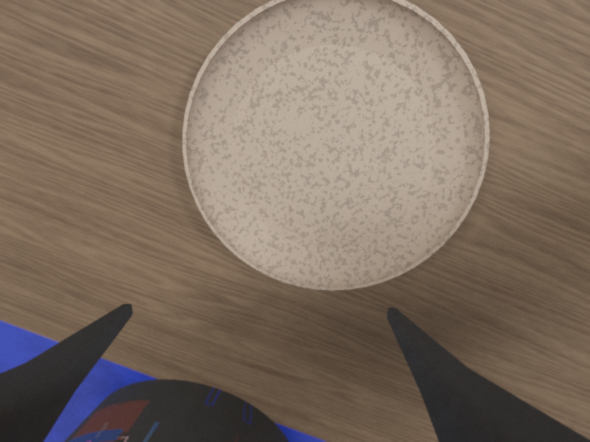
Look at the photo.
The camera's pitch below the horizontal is 66 deg.
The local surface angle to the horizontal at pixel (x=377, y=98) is 0 deg.
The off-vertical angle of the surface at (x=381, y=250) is 70 deg.
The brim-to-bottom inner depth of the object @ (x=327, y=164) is 11 mm.
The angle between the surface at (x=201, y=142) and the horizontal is 30 deg.
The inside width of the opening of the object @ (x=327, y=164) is 136 mm.
